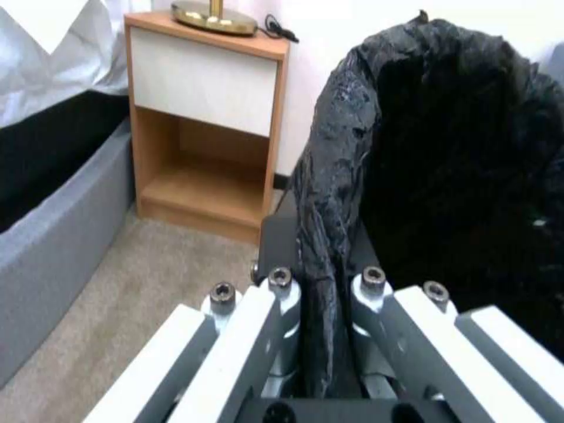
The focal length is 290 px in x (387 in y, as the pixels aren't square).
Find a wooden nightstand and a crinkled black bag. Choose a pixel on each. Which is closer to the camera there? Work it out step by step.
Wooden nightstand: at (206, 90), depth ≈ 72.7 cm
Crinkled black bag: at (435, 143), depth ≈ 18.2 cm
Comparison: 18.2 < 72.7
Closer to the camera: crinkled black bag
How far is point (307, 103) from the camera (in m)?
1.042
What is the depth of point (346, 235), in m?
0.098
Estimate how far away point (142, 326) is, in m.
0.640
